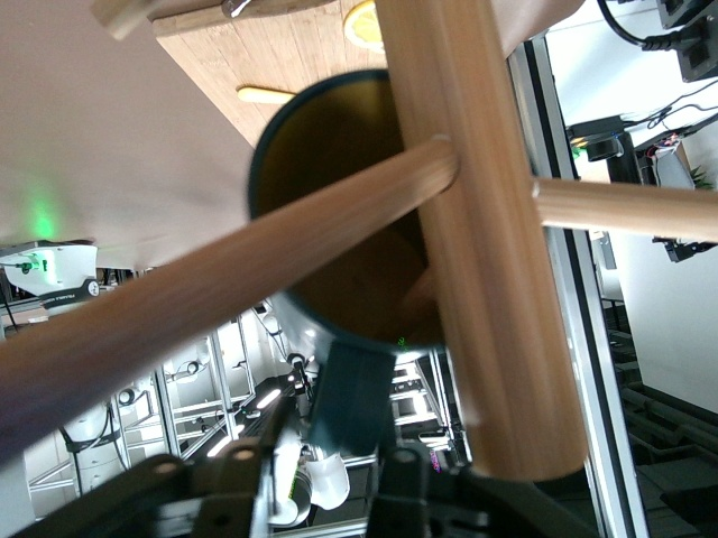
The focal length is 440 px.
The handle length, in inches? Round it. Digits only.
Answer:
1
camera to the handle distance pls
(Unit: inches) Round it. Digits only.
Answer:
4
